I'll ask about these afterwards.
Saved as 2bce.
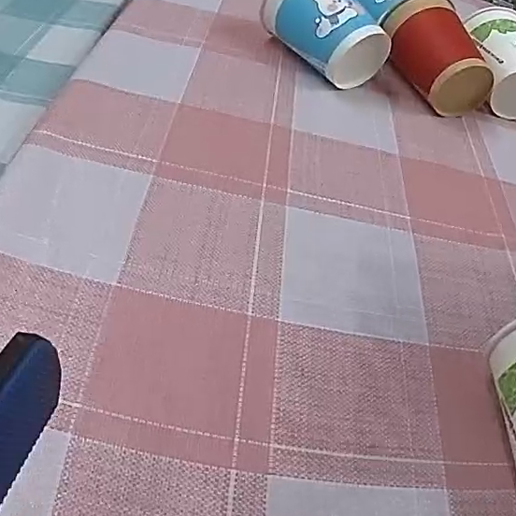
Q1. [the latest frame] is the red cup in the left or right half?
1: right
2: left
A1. 1

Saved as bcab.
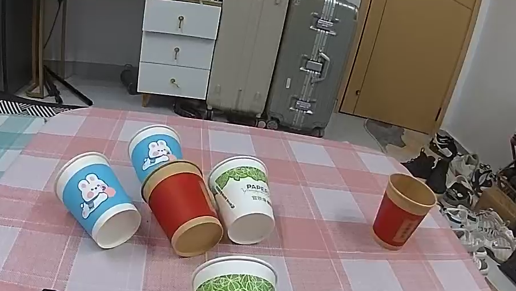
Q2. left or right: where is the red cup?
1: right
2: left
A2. 2

